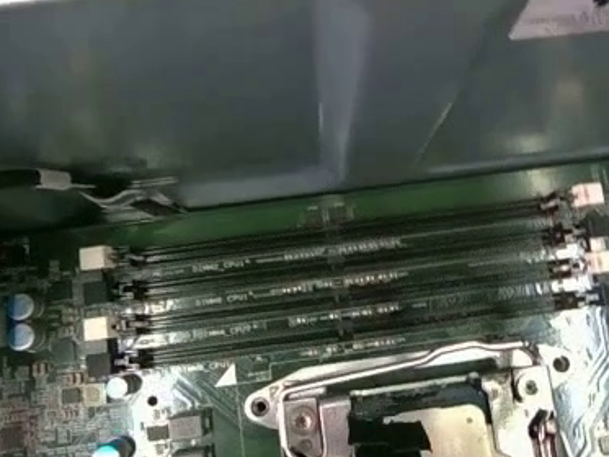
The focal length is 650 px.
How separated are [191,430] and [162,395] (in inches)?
0.61

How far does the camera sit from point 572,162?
0.209 m

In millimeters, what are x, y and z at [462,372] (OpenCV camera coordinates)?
(49, 45, 199)

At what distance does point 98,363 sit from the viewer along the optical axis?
188mm

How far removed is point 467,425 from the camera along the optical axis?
192 millimetres

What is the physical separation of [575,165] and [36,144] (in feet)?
0.535

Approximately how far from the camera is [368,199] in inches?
8.29

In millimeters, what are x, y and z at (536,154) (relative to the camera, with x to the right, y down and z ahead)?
(74, -24, 201)

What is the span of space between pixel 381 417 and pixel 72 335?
9.9 cm

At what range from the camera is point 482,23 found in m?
0.103

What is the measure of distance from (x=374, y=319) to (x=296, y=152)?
6.2 cm

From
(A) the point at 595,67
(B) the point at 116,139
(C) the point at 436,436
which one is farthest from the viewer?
(C) the point at 436,436

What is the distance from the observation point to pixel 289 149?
0.173 m

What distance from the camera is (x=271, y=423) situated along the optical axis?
201 mm

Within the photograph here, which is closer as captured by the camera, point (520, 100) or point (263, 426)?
point (520, 100)

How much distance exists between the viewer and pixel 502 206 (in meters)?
0.208

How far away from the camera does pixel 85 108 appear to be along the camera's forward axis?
0.422 ft

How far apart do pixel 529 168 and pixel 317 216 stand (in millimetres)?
72

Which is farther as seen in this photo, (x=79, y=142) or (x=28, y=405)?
(x=28, y=405)

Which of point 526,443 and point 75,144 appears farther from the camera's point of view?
point 526,443

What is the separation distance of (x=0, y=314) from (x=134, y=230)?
49mm

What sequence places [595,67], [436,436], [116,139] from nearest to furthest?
1. [595,67]
2. [116,139]
3. [436,436]

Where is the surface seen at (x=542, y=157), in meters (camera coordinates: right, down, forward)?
(0.078, -0.023, 0.204)
